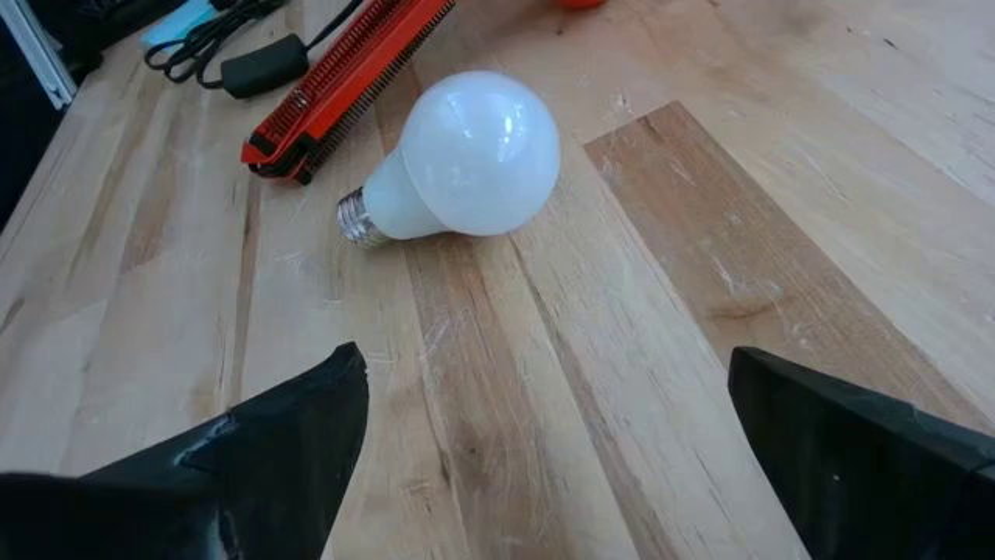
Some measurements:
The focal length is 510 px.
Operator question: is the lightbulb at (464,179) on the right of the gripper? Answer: nope
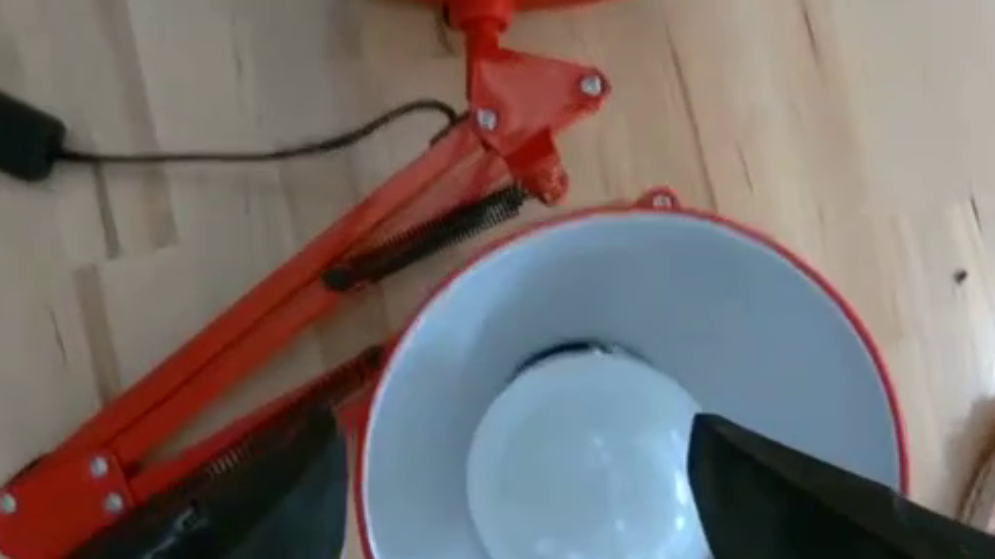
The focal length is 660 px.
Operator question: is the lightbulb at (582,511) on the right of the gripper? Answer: yep
